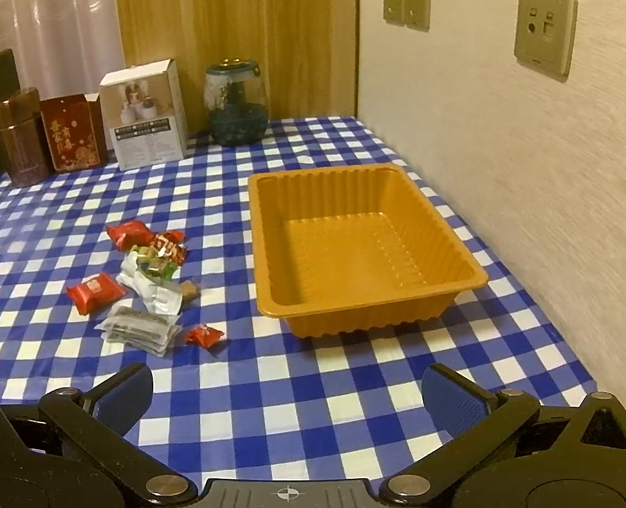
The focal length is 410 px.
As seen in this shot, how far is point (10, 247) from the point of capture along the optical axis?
531 mm

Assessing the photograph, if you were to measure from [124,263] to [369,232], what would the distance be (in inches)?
12.37

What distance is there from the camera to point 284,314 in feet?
1.098

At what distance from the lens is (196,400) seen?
33.5 cm

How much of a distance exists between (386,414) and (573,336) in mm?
227

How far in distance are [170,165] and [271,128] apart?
0.250m

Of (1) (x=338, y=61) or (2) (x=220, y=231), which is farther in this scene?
(1) (x=338, y=61)

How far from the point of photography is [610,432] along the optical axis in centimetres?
6.7

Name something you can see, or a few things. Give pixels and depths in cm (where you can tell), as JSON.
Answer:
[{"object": "red packet", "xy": [94, 292], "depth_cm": 42.3}, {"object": "small red candy", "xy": [204, 336], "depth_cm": 37.6}, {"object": "wall", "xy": [592, 162], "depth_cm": 32.0}, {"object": "empty orange tray", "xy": [283, 295]}, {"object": "grey packet", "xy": [138, 329], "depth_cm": 37.6}]

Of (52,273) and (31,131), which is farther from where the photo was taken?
(31,131)

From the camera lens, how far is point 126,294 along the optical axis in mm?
451

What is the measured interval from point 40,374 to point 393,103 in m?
0.717

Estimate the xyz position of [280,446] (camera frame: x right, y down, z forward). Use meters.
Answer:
(-0.024, 0.152, 0.301)

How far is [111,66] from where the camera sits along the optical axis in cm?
143.3

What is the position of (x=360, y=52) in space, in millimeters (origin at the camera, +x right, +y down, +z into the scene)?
(111, -446, 836)

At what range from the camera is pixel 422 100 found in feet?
2.084

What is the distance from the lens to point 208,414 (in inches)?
12.80
